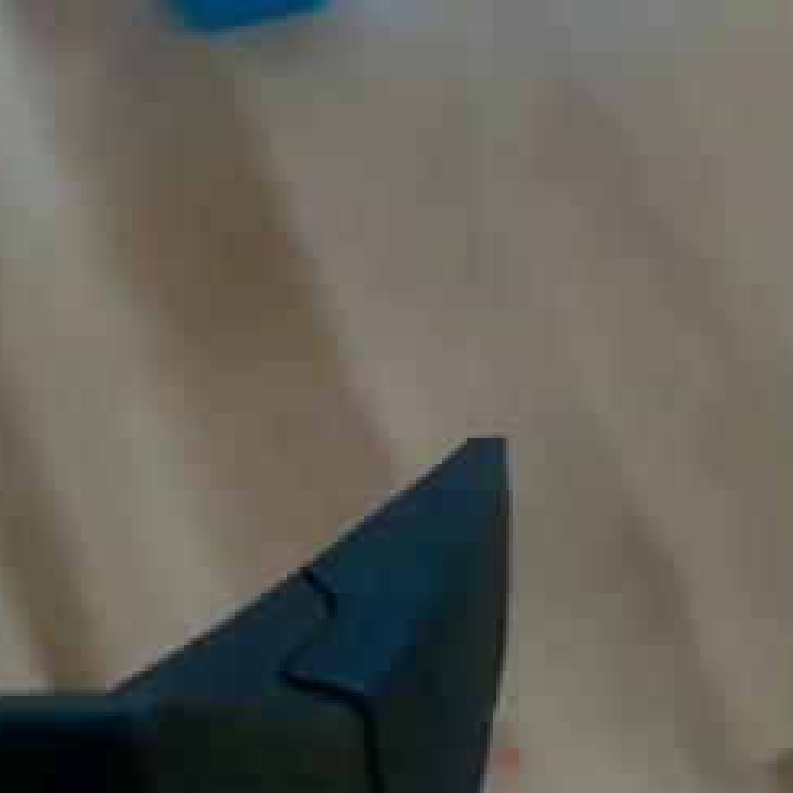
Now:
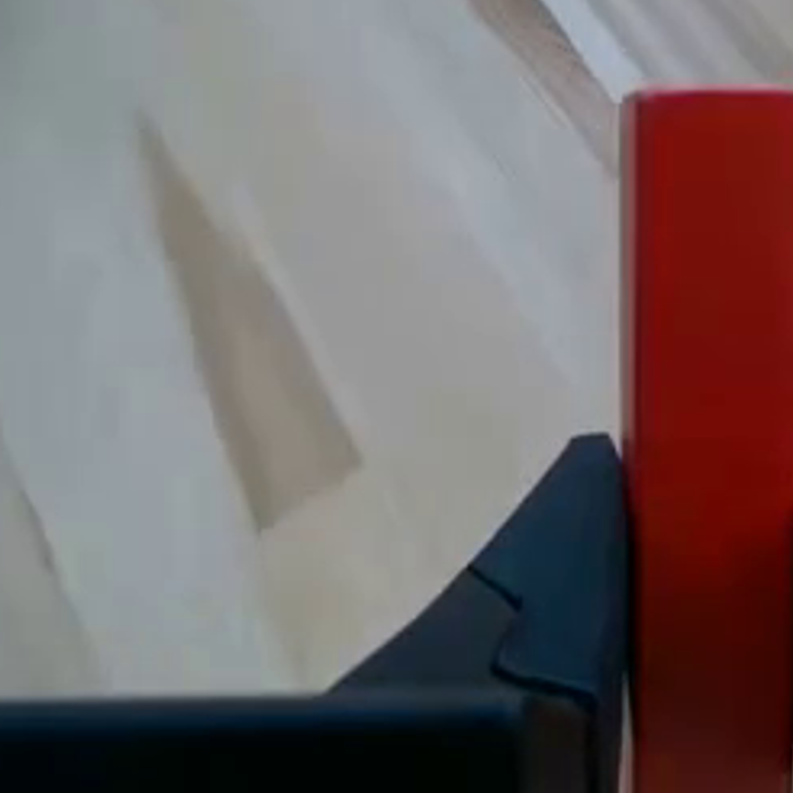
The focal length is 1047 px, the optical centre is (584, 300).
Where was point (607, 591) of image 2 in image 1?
on the gripper
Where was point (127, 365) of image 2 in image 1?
out of view
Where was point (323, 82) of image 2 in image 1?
out of view
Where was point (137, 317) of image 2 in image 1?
out of view
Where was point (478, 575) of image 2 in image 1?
on the gripper
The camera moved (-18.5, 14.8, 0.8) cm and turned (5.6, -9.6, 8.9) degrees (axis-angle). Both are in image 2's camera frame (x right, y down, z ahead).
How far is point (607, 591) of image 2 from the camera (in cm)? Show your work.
Match in image 1: it moves with the camera, so can't triangulate
Depth by eye: about 7.2 cm
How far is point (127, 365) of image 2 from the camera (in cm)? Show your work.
Match in image 1: out of view, so can't triangulate
Depth by eye: about 26.5 cm
